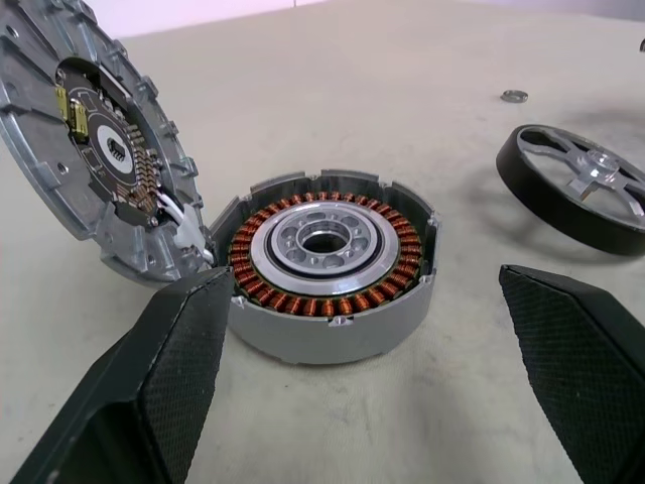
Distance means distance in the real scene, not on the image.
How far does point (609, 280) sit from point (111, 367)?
182 mm

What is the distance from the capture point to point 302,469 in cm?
11.1

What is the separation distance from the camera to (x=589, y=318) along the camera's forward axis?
0.07 meters

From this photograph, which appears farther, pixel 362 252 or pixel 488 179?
pixel 488 179

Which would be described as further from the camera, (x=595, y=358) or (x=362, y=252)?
(x=362, y=252)

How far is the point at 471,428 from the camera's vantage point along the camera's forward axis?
0.385ft

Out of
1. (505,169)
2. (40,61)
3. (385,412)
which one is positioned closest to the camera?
(40,61)

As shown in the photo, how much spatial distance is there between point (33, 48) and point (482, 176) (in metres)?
0.21

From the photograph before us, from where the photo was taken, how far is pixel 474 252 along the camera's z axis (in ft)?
0.59

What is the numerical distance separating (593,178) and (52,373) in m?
0.23

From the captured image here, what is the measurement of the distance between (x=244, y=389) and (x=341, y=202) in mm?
83

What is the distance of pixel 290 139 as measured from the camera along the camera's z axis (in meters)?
0.27

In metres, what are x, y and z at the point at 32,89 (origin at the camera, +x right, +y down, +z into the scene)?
(-0.062, -0.034, 0.084)

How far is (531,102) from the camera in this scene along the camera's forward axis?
0.30 meters

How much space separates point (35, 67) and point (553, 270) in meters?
0.19

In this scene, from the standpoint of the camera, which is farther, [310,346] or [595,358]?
[310,346]

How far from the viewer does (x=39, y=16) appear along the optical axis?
0.305 feet

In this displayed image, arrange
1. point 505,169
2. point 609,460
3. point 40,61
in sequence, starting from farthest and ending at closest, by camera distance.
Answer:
point 505,169 → point 40,61 → point 609,460

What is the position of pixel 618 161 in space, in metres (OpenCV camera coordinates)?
(0.142, -0.041, 0.189)

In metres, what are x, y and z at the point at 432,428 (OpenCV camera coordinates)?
(0.033, 0.054, 0.118)

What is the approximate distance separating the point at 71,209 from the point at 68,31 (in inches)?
2.19

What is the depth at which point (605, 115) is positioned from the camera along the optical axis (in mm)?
280

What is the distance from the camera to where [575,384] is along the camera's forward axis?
7.2 cm
